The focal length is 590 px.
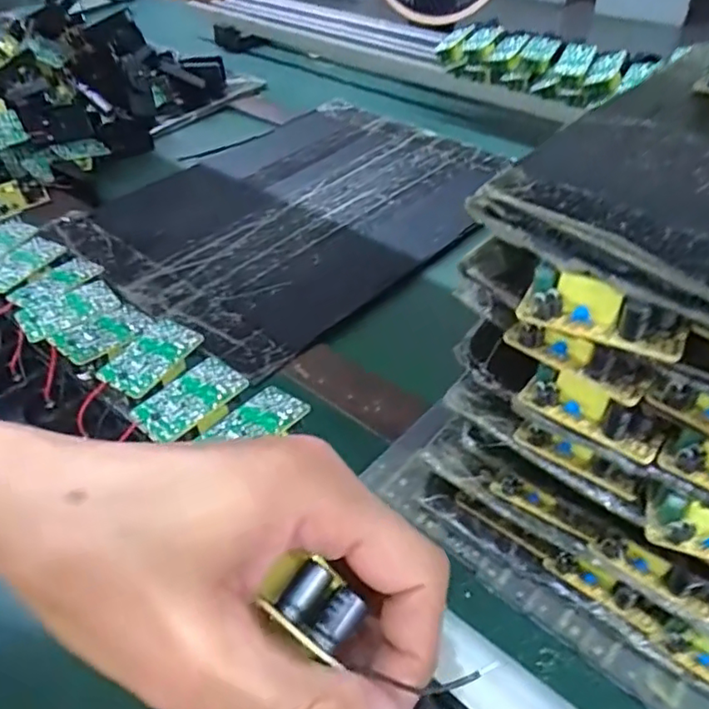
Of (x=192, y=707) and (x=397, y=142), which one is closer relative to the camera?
(x=192, y=707)

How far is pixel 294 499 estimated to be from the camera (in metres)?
0.16

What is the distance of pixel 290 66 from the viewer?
0.98 metres

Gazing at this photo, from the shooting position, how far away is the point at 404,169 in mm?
727

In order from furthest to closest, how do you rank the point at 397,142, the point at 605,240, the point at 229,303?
the point at 397,142 → the point at 229,303 → the point at 605,240

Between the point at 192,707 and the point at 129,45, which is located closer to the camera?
the point at 192,707

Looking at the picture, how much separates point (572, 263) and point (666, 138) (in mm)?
117

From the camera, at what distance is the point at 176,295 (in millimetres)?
564

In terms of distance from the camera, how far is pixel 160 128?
2.706 ft

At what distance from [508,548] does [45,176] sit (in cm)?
67.2

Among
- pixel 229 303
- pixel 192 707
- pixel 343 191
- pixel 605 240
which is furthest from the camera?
pixel 343 191

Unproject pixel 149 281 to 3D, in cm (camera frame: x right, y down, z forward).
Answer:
(-20.1, -7.1, 58.2)

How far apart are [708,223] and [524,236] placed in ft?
0.24

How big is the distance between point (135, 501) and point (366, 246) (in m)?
0.48

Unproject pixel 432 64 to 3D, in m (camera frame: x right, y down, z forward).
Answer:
(0.108, -0.403, 0.825)

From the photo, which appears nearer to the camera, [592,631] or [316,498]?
[316,498]

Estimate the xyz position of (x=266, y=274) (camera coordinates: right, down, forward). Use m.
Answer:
(-0.086, -0.079, 0.581)

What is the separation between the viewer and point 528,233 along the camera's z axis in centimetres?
24.4

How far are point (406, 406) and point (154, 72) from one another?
0.66 meters

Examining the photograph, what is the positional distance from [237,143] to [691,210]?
0.66 meters

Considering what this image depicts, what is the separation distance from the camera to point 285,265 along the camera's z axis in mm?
593

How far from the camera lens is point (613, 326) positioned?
0.23 m

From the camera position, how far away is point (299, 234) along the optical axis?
631mm
